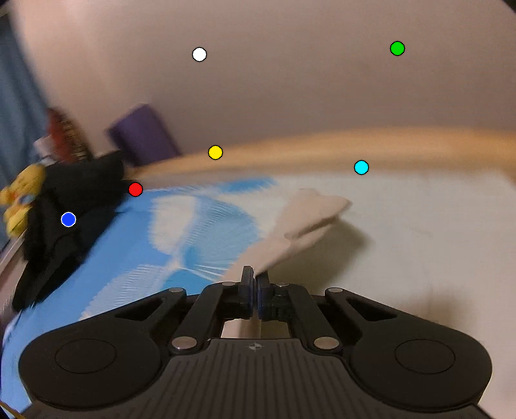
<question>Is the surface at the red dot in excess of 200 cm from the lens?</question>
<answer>No</answer>
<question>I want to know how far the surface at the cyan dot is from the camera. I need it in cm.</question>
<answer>34 cm</answer>
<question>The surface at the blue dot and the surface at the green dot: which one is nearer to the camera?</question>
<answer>The surface at the green dot</answer>
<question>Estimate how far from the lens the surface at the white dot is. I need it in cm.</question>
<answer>70 cm</answer>
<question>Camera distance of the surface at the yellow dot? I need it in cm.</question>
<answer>57 cm</answer>
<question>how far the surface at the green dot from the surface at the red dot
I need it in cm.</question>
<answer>88 cm</answer>
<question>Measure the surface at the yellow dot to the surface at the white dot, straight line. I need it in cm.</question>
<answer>45 cm</answer>
